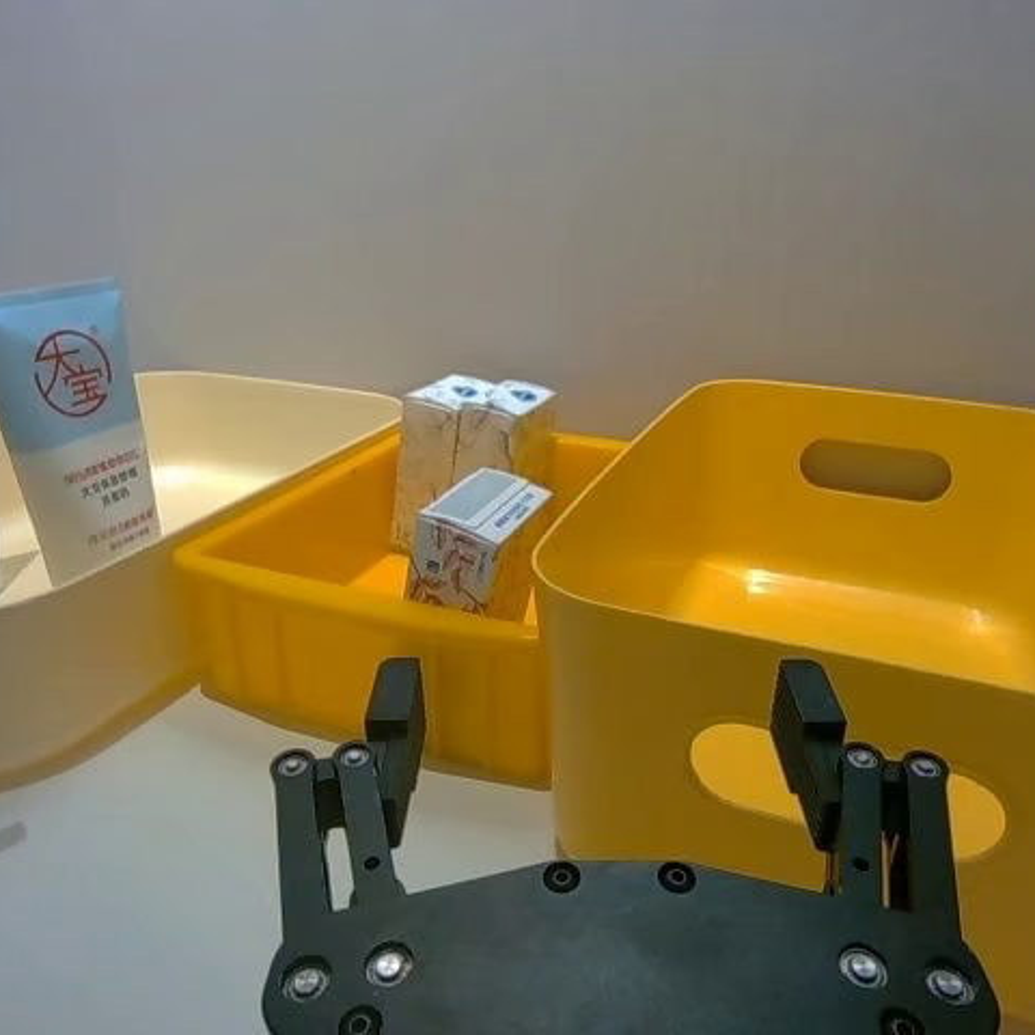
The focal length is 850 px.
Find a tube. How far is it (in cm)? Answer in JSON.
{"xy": [50, 346], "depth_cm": 35.8}
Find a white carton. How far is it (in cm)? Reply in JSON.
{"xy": [475, 537], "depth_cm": 31.2}
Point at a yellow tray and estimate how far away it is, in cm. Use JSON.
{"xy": [298, 609], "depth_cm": 33.1}
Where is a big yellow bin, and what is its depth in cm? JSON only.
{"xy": [1008, 609], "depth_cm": 46.2}
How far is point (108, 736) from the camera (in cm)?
35.5
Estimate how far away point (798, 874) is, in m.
0.243
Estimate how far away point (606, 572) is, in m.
0.347
